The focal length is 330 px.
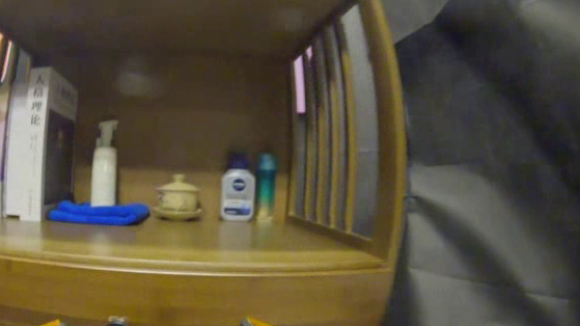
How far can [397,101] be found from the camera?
1.128ft

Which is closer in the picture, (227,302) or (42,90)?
(227,302)

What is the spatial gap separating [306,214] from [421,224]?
491 millimetres

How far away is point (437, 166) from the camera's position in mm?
885

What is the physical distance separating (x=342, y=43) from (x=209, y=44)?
262 mm

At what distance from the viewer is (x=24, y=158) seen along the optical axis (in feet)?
1.219

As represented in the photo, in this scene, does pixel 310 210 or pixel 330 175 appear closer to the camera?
pixel 330 175

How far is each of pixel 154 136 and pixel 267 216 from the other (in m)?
0.274

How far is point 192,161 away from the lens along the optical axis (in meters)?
0.605

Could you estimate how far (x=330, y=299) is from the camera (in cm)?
29.6

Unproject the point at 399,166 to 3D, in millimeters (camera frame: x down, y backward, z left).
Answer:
(2, -338, -118)

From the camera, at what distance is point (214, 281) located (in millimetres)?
261

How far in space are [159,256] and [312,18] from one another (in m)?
0.448

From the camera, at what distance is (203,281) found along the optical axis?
25.8 cm

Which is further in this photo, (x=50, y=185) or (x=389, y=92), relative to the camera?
(x=50, y=185)

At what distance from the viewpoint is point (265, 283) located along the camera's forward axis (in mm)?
276

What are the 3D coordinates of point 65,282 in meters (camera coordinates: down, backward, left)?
(0.118, -0.218, 0.183)

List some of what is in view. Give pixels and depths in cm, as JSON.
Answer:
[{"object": "closed drawer", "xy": [147, 304], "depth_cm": 24.1}, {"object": "pump bottle", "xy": [104, 174], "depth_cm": 51.0}]
